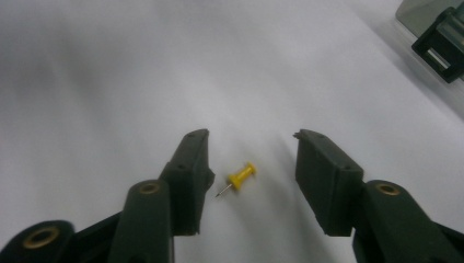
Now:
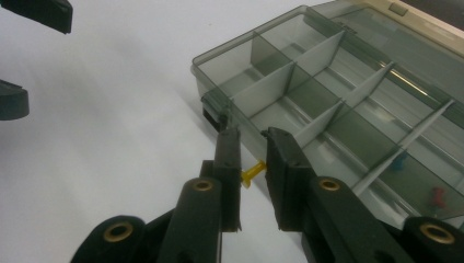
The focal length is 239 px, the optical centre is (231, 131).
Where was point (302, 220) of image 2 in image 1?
on the gripper
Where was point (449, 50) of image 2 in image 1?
out of view
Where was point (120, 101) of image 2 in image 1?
[267, 18]
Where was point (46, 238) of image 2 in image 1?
hidden
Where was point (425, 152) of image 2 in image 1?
out of view
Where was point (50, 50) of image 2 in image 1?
out of view
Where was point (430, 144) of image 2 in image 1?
out of view
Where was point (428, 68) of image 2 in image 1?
out of view
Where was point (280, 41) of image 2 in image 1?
out of view
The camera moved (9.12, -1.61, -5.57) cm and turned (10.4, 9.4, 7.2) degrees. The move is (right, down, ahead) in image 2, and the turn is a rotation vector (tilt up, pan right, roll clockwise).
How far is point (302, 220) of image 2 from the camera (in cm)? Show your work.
Same point in image 1: it moves with the camera, so can't triangulate
Estimated depth ≈ 7.5 cm
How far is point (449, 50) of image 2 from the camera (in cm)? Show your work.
Same point in image 1: out of view, so can't triangulate
Estimated depth ≈ 25.4 cm
